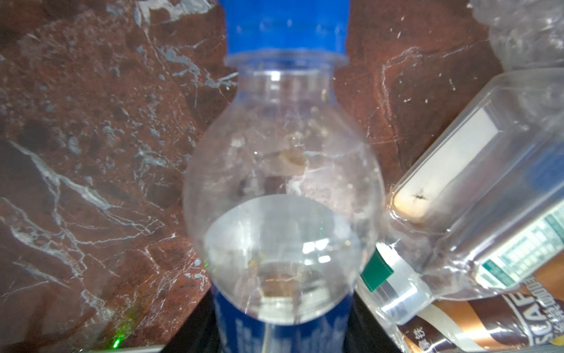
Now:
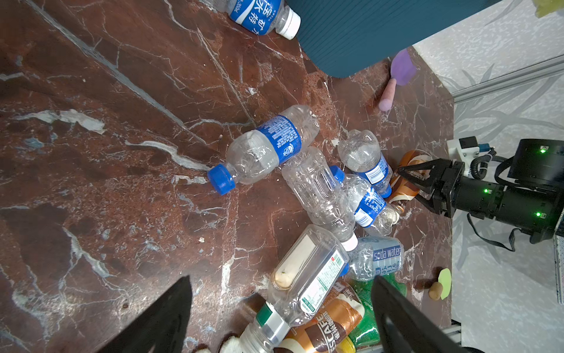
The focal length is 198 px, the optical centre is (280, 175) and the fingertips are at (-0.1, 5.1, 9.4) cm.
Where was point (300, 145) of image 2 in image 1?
out of view
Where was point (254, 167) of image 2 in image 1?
out of view
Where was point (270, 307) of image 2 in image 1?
[387, 260]
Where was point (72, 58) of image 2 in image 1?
out of view
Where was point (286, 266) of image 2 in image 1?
[426, 184]
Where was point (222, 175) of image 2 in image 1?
out of view
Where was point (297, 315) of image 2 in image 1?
[460, 285]
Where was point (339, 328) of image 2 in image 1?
out of view
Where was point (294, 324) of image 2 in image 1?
[449, 297]
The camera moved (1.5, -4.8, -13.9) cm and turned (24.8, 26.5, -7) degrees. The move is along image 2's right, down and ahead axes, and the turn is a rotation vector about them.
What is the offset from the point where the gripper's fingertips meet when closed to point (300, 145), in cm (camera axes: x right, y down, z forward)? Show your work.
Match in image 1: out of view, so can't triangulate
Depth ≈ 25.4 cm
Right of the camera ≈ 2.5 cm
Down from the camera ≈ -3.6 cm
From the fingertips = (right, down, depth) - fingertips = (2.5, -3.6, 25.4) - (-0.1, 5.1, 9.4) = (2.6, -8.7, 16.0) cm
Between the fingers? no
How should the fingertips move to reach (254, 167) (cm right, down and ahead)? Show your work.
Match in image 1: out of view, so can't triangulate
Depth ≈ 22.3 cm
Right of the camera = (x - centre x) × depth / focal length = (254 - 280) × 22.3 / 198 = -2.9 cm
Down from the camera = (y - centre y) × depth / focal length = (167 - 175) × 22.3 / 198 = -0.9 cm
From the fingertips = (right, down, depth) - fingertips = (-2.9, -0.9, 22.3) - (-0.1, 5.1, 9.4) = (-2.8, -6.0, 12.9) cm
Between the fingers? no
